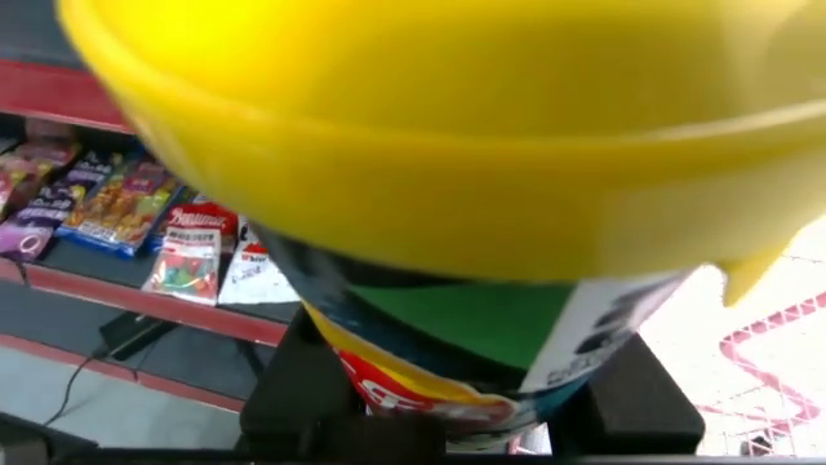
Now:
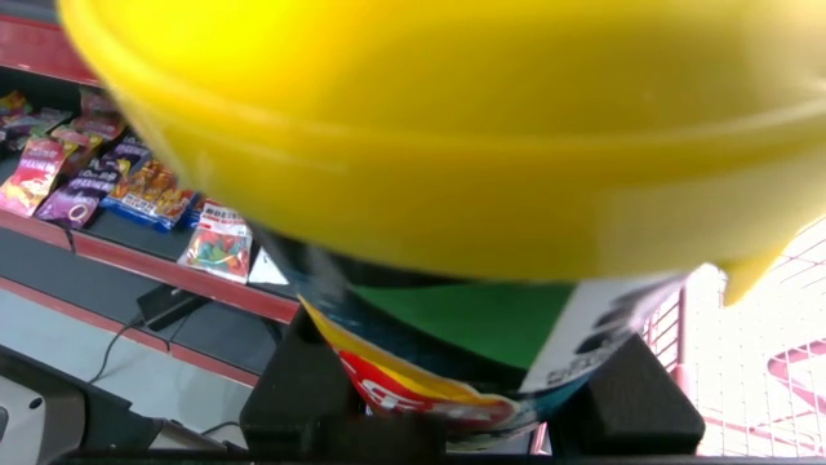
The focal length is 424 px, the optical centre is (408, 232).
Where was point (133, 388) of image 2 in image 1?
[100, 422]
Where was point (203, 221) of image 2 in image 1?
[166, 245]
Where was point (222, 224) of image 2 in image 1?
[187, 246]
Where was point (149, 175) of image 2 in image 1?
[106, 200]
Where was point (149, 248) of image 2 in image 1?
[109, 276]
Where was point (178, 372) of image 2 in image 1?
[148, 402]
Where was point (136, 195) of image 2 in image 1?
[93, 222]
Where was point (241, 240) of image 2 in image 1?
[208, 262]
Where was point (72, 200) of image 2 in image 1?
[23, 231]
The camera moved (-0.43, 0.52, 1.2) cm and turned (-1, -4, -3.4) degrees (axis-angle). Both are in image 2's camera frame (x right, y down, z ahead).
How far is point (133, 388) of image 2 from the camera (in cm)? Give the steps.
Same point in image 1: (100, 422)
Lens distortion: small
Corrected for the turn = (100, 422) rotated by (1, 4, 3.4) degrees = (135, 388)
Shift in x = 135 - 133 = 2 px, too small to triangulate
Estimated depth: about 111.8 cm
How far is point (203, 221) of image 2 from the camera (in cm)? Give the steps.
Same point in image 1: (166, 245)
Lens distortion: small
Corrected for the turn = (166, 245) rotated by (1, 4, 3.4) degrees = (204, 224)
Shift in y = 224 - 221 = 3 px, too small to triangulate
Estimated depth: about 69.8 cm
